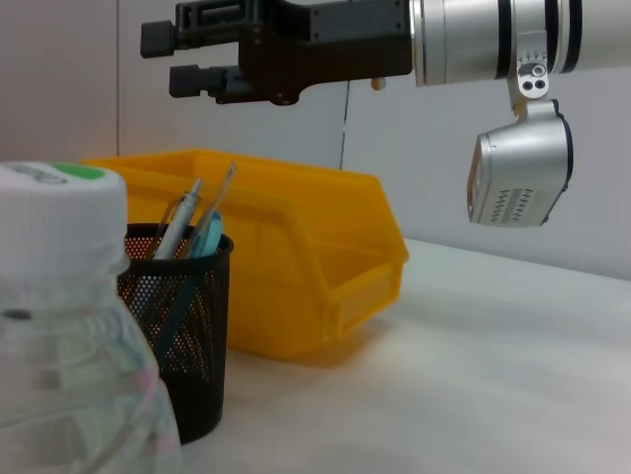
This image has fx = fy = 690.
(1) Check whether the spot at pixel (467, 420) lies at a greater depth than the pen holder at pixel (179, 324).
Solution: yep
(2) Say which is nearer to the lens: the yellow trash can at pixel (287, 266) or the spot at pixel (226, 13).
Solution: The spot at pixel (226, 13), I think.
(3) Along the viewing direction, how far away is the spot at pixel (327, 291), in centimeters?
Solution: It's about 43.9 cm away.
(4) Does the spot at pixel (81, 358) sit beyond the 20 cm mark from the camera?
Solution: nope
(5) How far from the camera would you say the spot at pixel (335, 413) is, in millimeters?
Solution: 417 mm, roughly.
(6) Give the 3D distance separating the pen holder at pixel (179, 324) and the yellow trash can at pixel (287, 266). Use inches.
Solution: Roughly 4.4 in in a straight line.
